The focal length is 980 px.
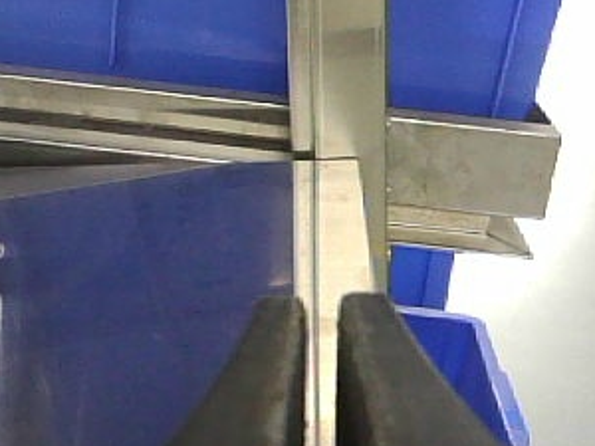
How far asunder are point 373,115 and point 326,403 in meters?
0.271

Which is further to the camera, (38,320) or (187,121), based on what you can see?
(187,121)

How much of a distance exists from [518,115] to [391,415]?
0.665 metres

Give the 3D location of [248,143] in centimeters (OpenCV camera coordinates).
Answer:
(-3.3, -5.5, 67.7)

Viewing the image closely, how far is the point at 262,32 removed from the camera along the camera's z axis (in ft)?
2.328

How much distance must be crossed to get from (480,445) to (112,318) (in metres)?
0.404

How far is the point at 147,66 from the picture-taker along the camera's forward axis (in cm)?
72.2

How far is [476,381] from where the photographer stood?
1182 mm

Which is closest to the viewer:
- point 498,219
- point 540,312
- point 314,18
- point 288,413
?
point 288,413

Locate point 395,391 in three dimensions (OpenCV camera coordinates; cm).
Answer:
(0.9, 1.6, 9.3)

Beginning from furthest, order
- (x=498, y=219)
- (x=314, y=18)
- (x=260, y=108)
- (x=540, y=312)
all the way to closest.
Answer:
(x=540, y=312) > (x=498, y=219) > (x=260, y=108) > (x=314, y=18)

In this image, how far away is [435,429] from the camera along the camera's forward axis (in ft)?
0.285

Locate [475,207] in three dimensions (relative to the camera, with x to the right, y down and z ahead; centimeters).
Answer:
(13.0, -1.1, 71.5)

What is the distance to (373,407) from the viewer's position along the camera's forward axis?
0.298ft

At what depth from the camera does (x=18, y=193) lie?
2.000ft

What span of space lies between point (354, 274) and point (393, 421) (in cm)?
41.8

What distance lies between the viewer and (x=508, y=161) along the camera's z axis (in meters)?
0.699

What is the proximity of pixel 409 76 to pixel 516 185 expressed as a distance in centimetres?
11.1

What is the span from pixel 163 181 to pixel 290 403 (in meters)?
0.533

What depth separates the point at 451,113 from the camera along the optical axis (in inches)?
28.57

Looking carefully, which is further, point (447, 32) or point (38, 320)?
point (447, 32)

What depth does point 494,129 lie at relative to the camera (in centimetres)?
69.4
